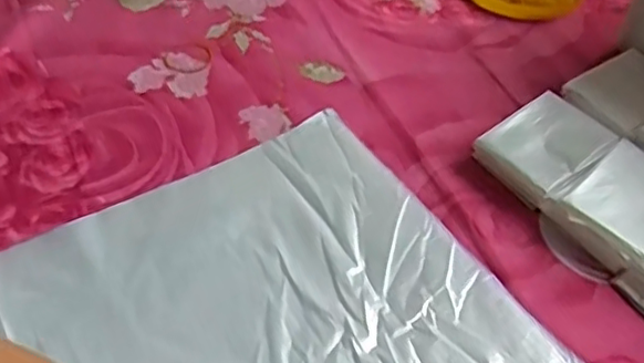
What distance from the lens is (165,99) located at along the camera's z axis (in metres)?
0.516

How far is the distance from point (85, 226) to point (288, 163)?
0.456 ft

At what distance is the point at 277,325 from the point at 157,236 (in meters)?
0.098

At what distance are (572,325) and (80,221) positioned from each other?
30.8 centimetres

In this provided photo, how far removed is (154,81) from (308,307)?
234mm

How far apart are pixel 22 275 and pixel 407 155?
0.869ft

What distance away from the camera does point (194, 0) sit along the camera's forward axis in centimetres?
60.0

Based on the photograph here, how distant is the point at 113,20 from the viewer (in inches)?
22.64

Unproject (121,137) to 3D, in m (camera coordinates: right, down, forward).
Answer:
(-0.145, -0.031, 0.489)

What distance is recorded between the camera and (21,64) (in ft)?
1.739

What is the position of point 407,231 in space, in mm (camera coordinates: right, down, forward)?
(56, 33, 440)

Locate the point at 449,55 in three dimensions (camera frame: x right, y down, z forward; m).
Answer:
(0.106, -0.105, 0.566)

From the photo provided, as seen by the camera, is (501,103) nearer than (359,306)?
No

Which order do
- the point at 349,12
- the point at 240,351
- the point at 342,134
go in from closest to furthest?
the point at 240,351, the point at 342,134, the point at 349,12

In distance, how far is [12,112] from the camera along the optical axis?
50.1 cm

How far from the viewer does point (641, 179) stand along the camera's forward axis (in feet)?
1.480

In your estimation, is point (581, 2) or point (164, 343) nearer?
point (164, 343)

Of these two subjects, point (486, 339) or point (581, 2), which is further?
point (581, 2)

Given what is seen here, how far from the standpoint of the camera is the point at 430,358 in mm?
380

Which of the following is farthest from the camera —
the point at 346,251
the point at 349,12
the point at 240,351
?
the point at 349,12

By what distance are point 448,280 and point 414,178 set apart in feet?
0.283

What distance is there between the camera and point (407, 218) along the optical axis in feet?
1.471

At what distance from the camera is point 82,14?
58.9 cm
